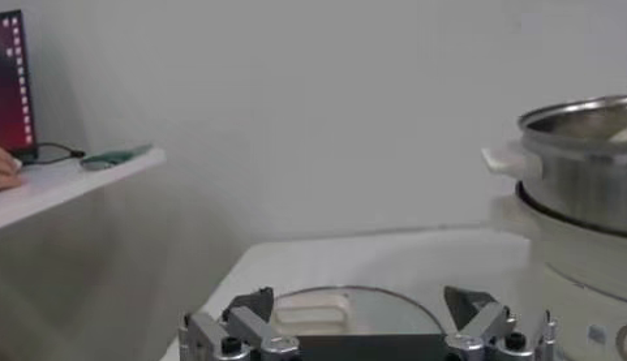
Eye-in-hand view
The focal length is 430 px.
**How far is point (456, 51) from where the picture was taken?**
66.5 centimetres

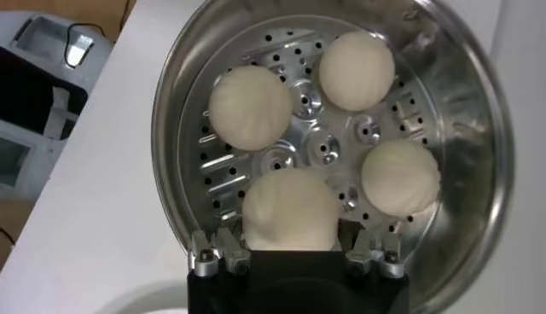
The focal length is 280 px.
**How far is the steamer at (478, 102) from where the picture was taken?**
24.3 centimetres

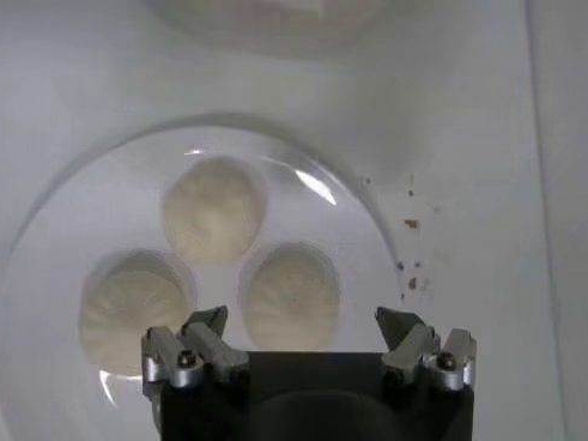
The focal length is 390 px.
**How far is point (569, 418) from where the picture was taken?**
39.0 centimetres

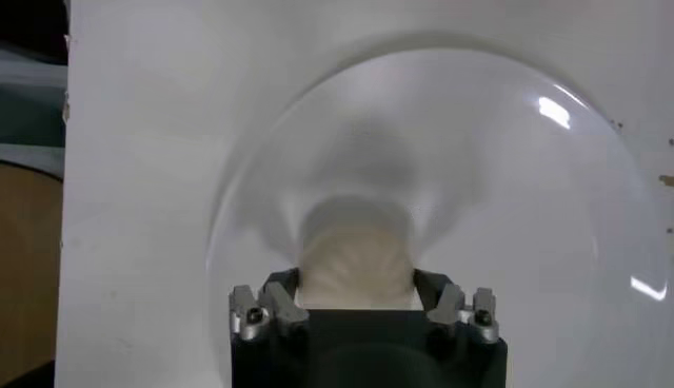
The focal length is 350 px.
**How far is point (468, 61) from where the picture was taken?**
22.3 centimetres

